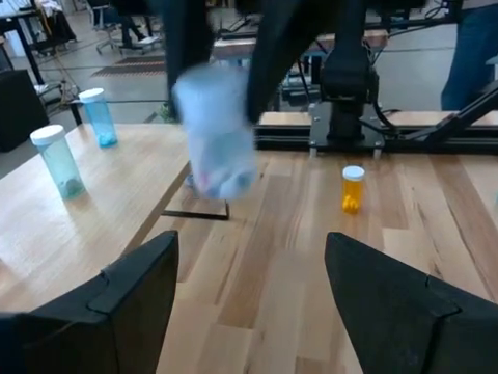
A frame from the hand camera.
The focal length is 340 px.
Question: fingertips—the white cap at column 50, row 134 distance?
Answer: 24.5 cm

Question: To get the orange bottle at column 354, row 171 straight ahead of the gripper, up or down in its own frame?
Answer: down

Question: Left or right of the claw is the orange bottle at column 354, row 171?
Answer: right

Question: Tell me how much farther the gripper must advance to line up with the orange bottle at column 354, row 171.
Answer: 32.4 cm

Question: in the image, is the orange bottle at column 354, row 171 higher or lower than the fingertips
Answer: higher

